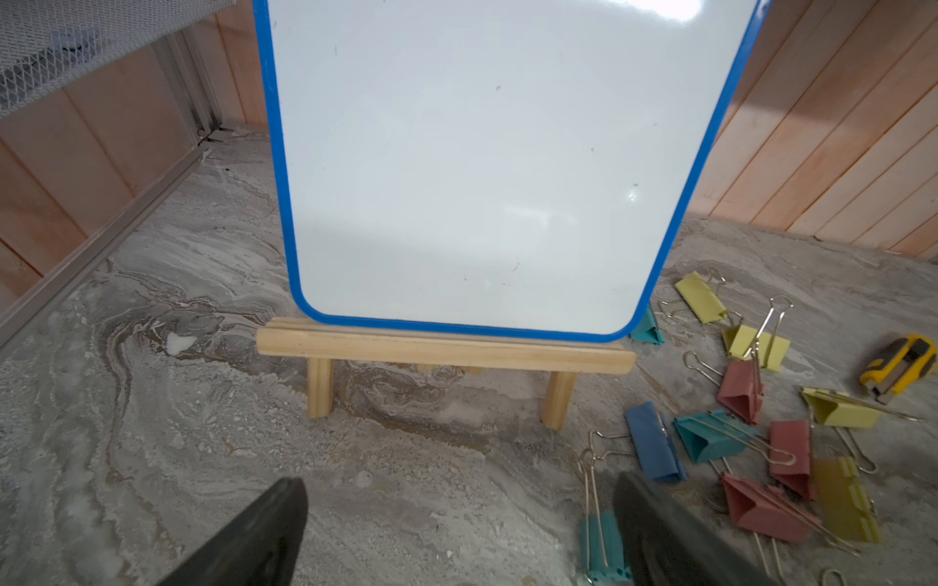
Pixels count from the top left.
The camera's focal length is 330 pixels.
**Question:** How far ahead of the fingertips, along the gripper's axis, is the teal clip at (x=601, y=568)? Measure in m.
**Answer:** 0.039 m

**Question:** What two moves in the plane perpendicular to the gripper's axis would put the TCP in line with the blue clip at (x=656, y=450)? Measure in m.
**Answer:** right 0.146 m / down 0.118 m

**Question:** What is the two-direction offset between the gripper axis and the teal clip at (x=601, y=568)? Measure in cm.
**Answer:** right 8.0 cm / down 12.4 cm

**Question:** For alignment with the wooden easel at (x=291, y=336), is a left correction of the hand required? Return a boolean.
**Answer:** true

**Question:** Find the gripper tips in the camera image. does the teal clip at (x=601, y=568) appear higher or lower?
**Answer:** lower

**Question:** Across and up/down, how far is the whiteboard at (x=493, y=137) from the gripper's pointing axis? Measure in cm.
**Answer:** right 1.5 cm / up 8.2 cm

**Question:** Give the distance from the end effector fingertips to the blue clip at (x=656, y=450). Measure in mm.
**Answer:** 217 mm

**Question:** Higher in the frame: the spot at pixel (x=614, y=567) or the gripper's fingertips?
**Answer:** the gripper's fingertips

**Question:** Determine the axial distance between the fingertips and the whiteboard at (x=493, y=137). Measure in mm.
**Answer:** 108 mm

